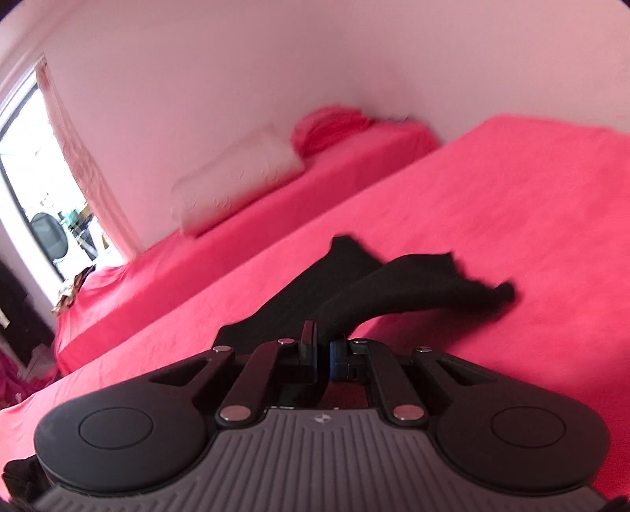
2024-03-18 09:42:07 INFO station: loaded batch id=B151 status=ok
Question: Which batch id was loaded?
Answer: B151

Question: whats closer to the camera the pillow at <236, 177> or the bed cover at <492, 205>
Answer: The bed cover.

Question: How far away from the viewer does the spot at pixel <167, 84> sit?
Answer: 116.5 centimetres from the camera.

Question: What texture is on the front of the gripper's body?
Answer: Parallel ridges

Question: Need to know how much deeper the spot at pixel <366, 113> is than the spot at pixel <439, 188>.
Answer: Depth difference is 97.2 centimetres.

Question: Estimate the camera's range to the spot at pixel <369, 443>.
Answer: Its depth is about 4.8 centimetres.

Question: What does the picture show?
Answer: A black gripper at a black cloth on a pink-red covered bed, with another covered surface, pillows and a bright window behind.

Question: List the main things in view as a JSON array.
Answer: ["black cloth", "pink-red bed covers", "pale pillow", "red pillow", "curtain", "window", "gripper"]

